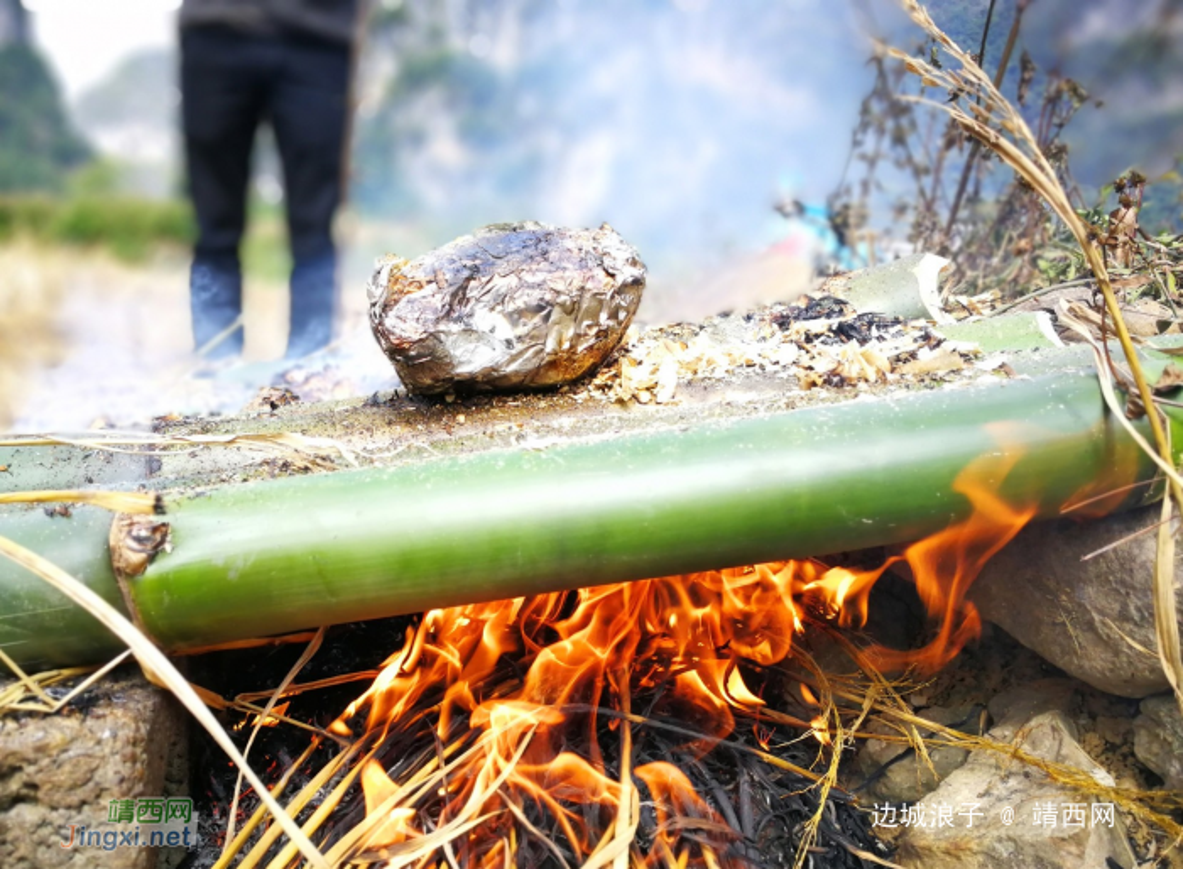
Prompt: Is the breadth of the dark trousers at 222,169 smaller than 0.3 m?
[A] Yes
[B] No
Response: [B]

